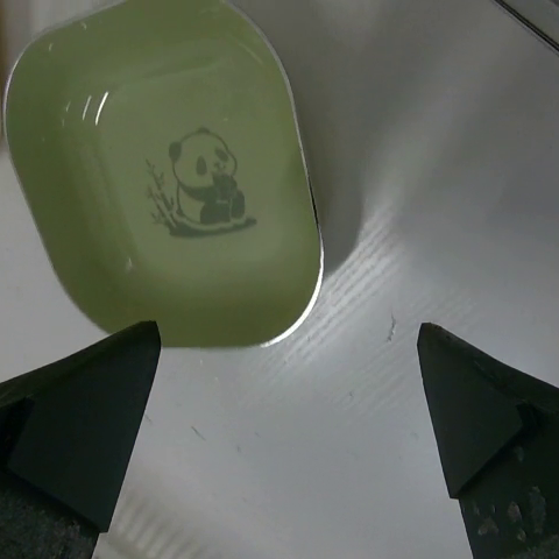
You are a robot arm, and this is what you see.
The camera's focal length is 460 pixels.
**What's the along-axis gap between the gripper tips and the green plate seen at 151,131?**
10.8 cm

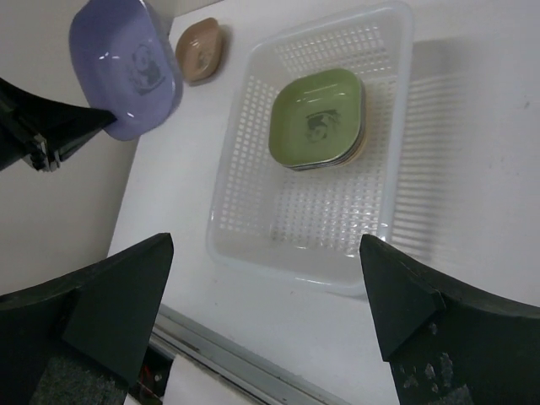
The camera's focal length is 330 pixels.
**What's the along-axis gap between the gripper tips and the plastic bin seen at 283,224?**
23.3 cm

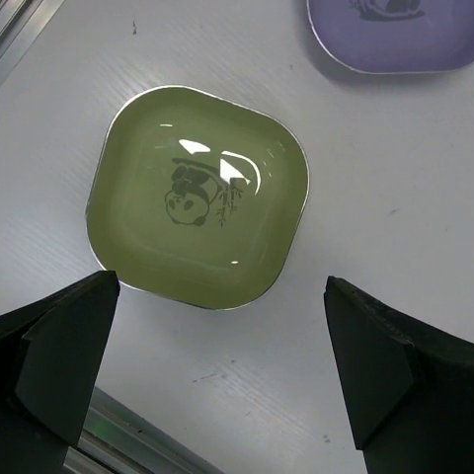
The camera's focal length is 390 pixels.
**What's the along-axis gap between the gripper tips and the lavender plate seen at 377,37?**
22.2 cm

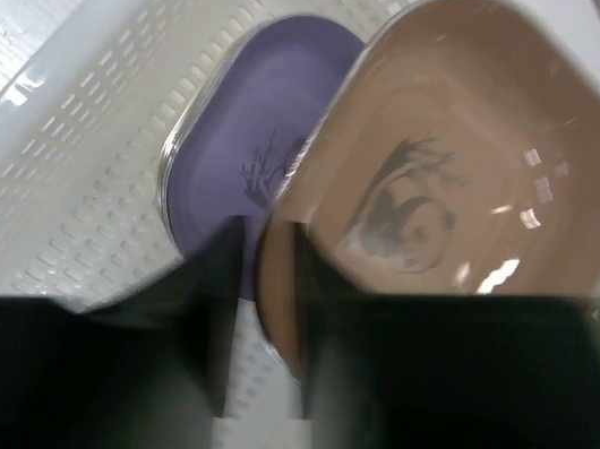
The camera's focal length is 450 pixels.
**What's the along-axis gap between the gripper tips and the lavender plate seen at 231,149?**
7.6 cm

